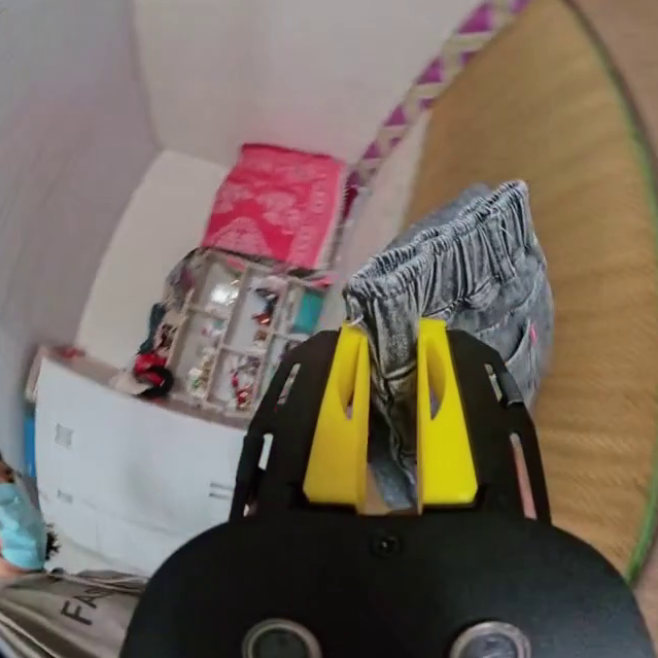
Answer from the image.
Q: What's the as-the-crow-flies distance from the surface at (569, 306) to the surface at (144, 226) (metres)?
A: Approximately 2.83 meters.
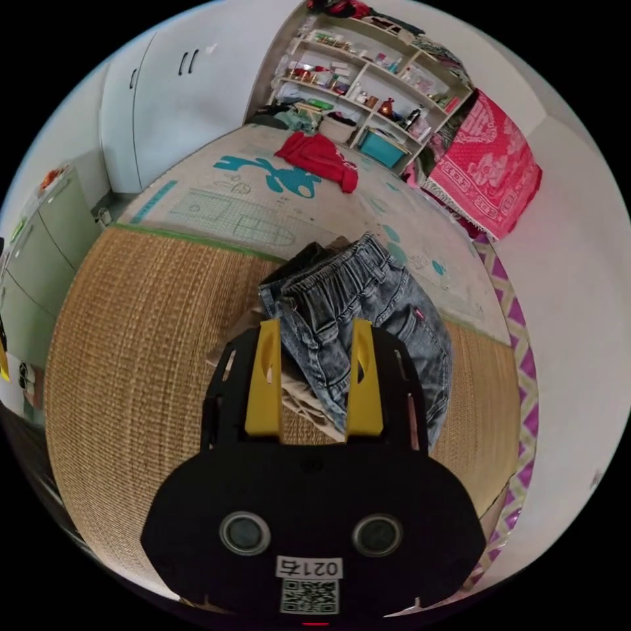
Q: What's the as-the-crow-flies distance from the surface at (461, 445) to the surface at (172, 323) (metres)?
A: Approximately 0.83 meters.
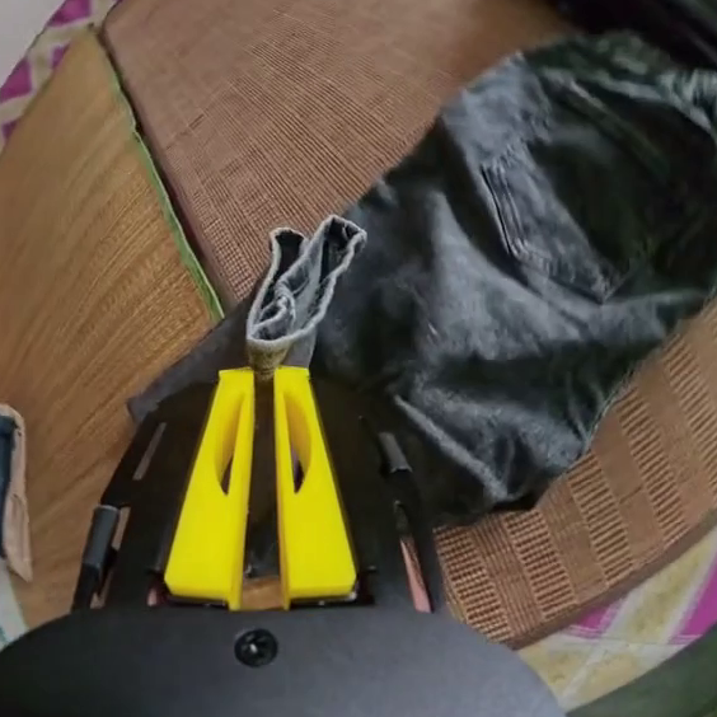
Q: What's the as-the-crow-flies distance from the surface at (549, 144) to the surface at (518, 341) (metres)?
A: Approximately 0.17 meters.
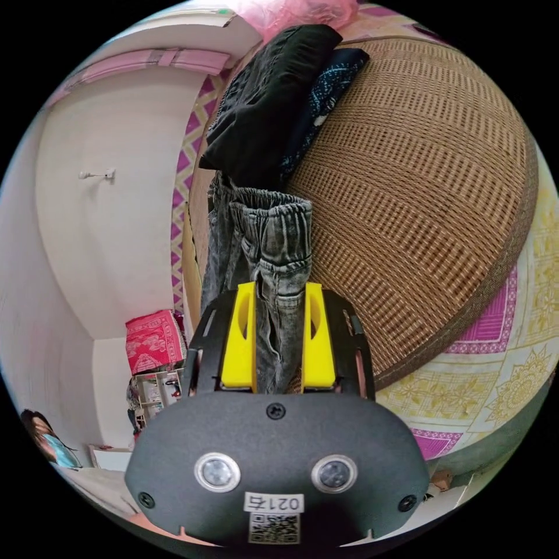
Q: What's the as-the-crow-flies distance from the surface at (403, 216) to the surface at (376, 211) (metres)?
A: Approximately 0.03 meters.
